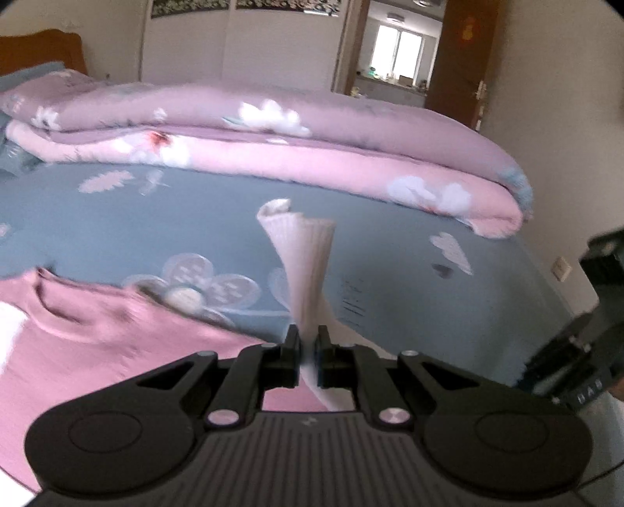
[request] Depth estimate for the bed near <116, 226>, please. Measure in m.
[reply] 0.420 metres
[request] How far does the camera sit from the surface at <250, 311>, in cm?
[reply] 33.6 centimetres
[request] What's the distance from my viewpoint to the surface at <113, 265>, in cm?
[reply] 35.0 centimetres
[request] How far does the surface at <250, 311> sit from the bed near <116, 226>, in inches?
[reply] 11.9 inches
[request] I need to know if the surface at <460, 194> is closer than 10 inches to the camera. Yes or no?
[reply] no
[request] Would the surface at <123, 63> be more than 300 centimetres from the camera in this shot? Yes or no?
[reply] no
